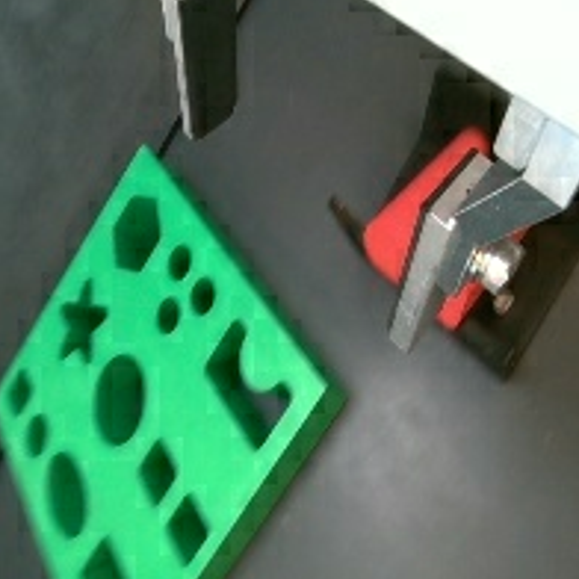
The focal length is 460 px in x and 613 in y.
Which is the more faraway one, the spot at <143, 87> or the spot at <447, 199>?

The spot at <143, 87>

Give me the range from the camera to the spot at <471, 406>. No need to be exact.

0.30 meters

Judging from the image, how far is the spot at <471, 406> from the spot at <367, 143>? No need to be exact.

0.17 meters

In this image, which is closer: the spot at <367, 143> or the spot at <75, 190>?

The spot at <367, 143>

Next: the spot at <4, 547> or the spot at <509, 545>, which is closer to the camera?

The spot at <509, 545>

